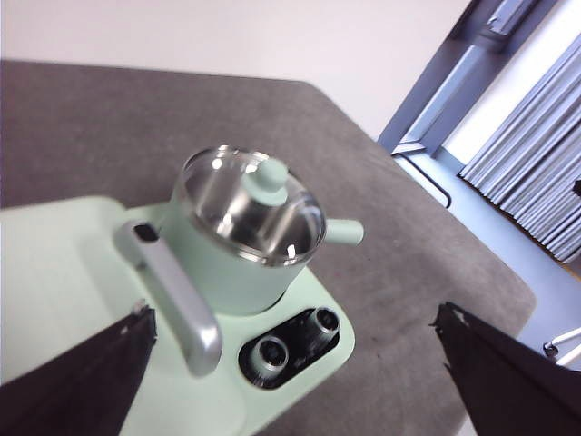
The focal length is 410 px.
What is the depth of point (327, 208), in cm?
73.7
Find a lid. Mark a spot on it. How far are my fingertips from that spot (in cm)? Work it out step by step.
Where the fingertips would meet: at (300, 317), depth: about 12.3 cm
Lid: at (242, 197), depth: about 39.3 cm
Forward = object depth - fingertip depth = 39.3 - 12.3 = 27.0 cm
Right of the fingertips: about -5.3 cm
Down from the fingertips: about -5.0 cm
Straight-line distance = sqrt(forward^2 + right^2 + down^2) = sqrt(27.0^2 + (-5.3)^2 + (-5.0)^2) = 28.0 cm
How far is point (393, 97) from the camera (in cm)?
157.7
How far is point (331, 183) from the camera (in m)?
0.80
